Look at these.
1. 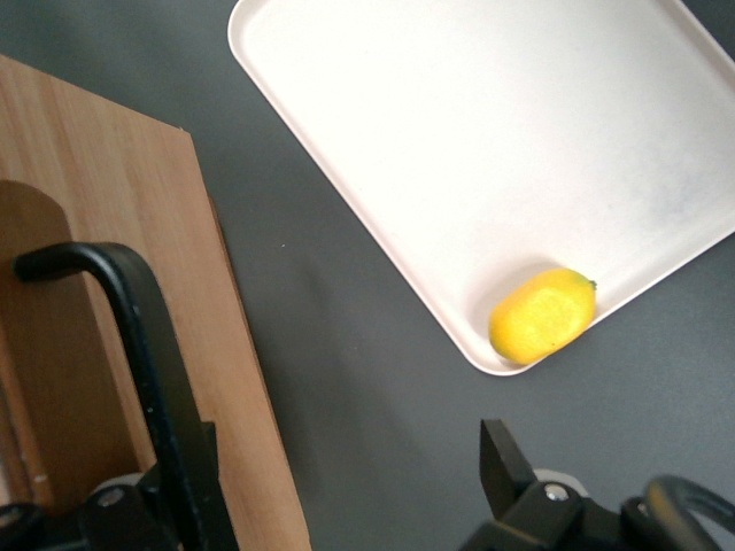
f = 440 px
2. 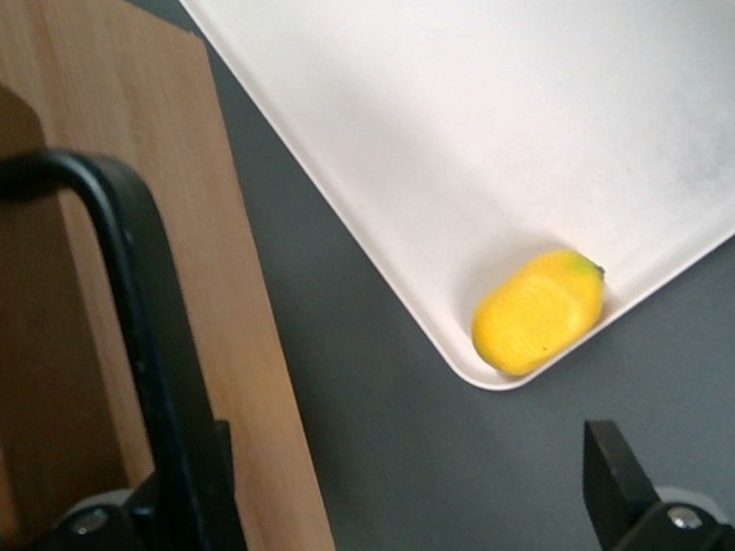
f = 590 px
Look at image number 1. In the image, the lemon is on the right.
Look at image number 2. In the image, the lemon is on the right.
